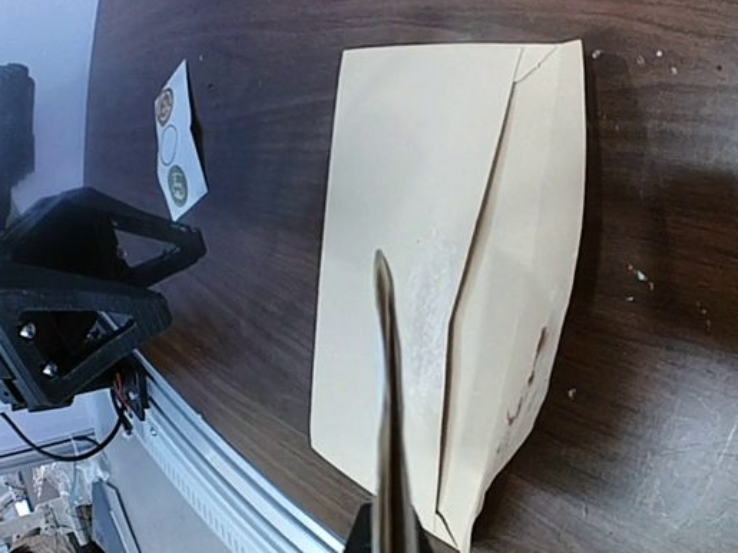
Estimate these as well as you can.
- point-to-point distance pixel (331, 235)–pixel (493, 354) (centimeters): 10.1
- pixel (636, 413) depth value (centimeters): 14.6
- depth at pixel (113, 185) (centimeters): 48.0
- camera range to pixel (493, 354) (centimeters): 18.3
